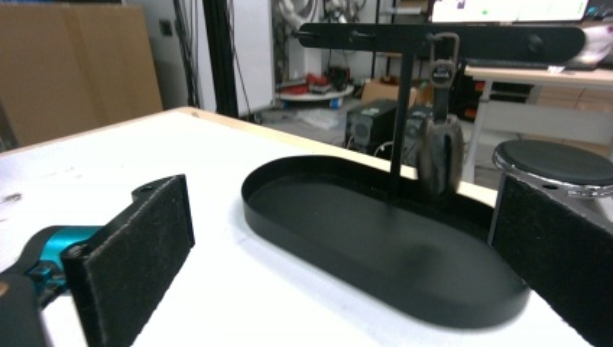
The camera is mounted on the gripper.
Can you tell how far the tray @ <304, 217> is from the camera (cm)? Just the number. -> 35.0
how much farther is the spot at pixel <339, 129> compared to the spot at pixel <23, 20>
Use cm. Just the number. -> 112.0
Along the viewing direction, how far away is the spot at pixel <73, 36> (cm)? Just the number. -> 151.9
